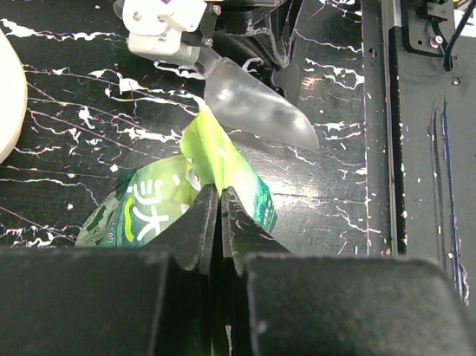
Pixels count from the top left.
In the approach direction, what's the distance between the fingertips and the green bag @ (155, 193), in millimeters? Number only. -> 13
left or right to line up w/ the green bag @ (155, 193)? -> left
